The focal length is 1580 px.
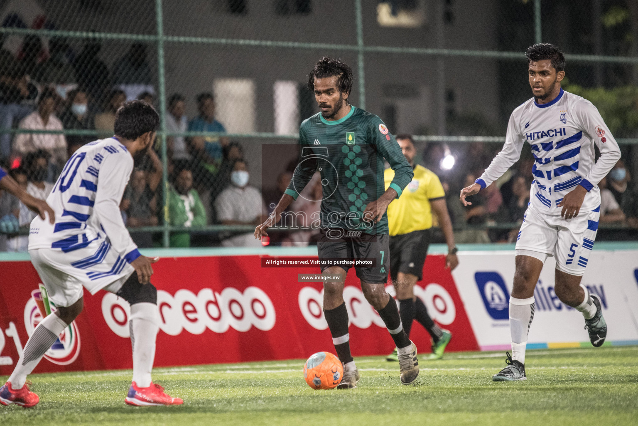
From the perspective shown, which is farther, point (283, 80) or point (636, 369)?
point (283, 80)

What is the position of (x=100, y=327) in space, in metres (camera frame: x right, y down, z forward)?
(-2.35, 1.23, 17.05)

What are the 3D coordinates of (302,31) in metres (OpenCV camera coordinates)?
(-0.39, -4.27, 37.28)

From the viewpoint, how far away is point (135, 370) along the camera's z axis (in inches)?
408

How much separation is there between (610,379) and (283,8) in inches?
1072

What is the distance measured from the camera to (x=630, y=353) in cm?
1795

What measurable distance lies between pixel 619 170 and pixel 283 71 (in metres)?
15.6

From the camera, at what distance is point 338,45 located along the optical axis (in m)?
21.0

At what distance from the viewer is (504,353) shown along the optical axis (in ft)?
62.4

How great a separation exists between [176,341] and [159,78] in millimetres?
3676

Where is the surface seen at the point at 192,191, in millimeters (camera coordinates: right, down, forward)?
(-1611, -273, 20234)

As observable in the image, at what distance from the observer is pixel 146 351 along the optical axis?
1033cm

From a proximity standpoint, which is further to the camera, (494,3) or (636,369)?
(494,3)

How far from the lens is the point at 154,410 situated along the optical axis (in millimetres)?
10258

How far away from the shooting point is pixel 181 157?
2008 centimetres

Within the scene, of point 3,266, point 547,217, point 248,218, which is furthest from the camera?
point 248,218

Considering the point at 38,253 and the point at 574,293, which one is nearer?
the point at 38,253

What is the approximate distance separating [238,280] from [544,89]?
21.0ft

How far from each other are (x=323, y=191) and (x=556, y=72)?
7.08 feet

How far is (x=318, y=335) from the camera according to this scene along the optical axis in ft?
60.7

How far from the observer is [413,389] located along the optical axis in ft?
39.0

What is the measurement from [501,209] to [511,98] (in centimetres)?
2157

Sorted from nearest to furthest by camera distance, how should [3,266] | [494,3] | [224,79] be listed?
1. [3,266]
2. [224,79]
3. [494,3]
